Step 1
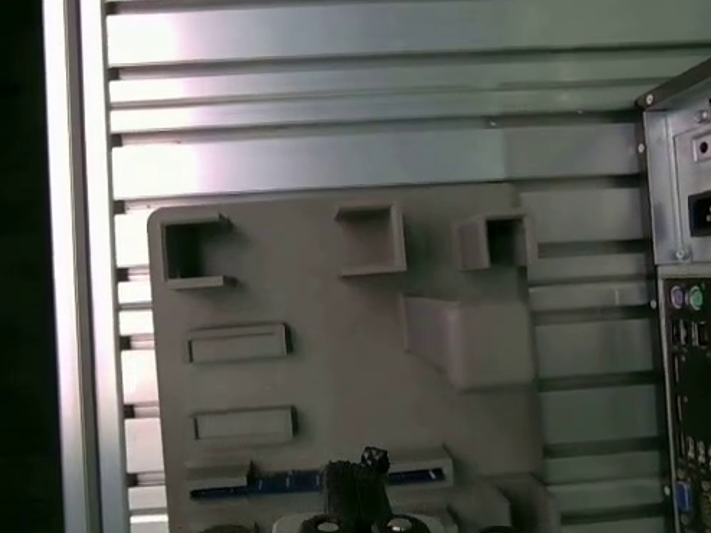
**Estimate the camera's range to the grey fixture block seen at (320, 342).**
32.7 cm

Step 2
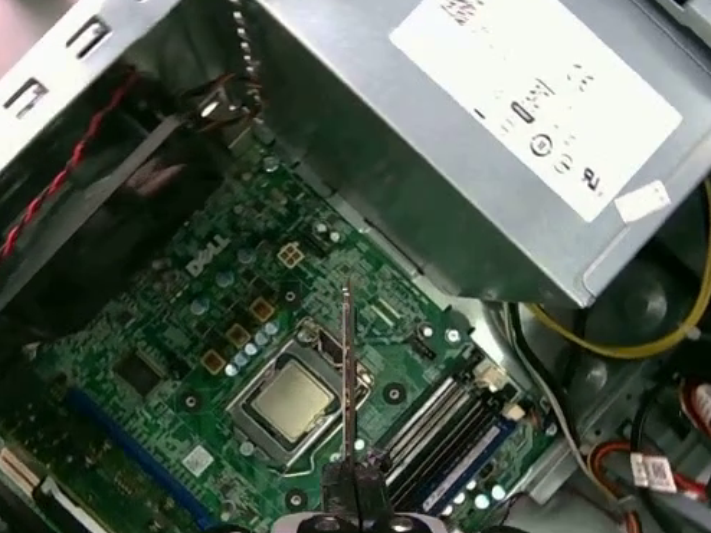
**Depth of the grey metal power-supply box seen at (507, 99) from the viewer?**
16.7 cm

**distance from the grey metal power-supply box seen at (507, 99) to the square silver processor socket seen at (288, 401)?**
18.9 cm

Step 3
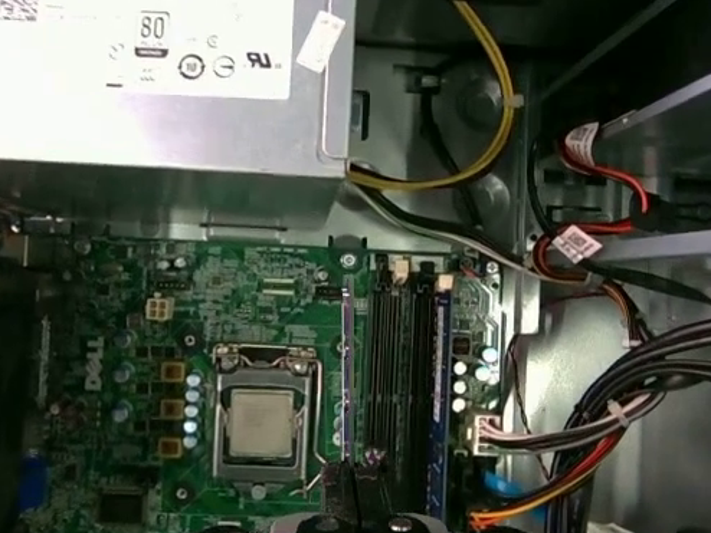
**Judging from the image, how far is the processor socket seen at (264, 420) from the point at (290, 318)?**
5.1 cm

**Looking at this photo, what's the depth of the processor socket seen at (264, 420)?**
27.6 cm

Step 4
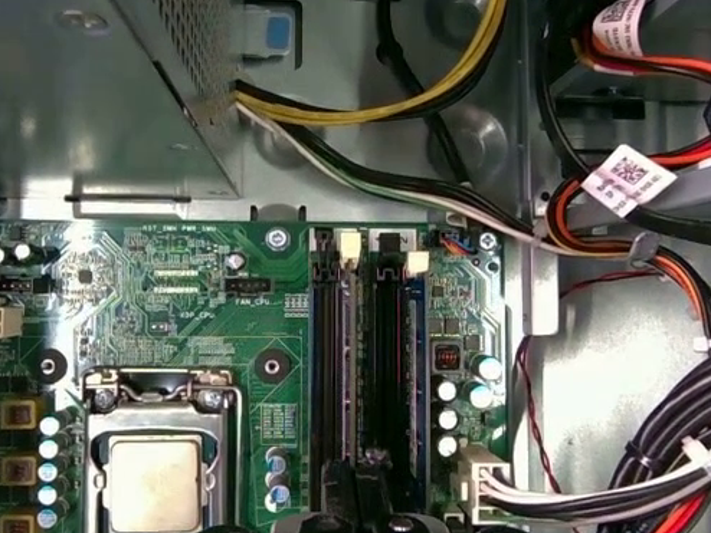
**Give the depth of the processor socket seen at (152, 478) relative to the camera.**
18.2 cm

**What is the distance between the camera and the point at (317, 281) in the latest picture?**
18.7 cm

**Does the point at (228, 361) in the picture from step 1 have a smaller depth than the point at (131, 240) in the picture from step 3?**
nope

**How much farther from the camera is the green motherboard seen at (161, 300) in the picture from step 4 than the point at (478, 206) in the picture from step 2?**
2.5 cm

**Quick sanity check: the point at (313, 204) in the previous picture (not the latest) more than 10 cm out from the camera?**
yep

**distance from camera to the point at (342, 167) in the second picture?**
25.5 cm

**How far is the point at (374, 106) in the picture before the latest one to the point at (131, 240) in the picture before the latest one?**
14.4 cm

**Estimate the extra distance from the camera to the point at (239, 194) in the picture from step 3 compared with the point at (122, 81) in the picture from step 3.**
4.2 cm

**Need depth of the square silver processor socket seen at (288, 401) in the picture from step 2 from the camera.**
29.3 cm

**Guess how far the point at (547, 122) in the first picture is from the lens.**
35.1 cm

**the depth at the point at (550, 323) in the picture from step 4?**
21.0 cm

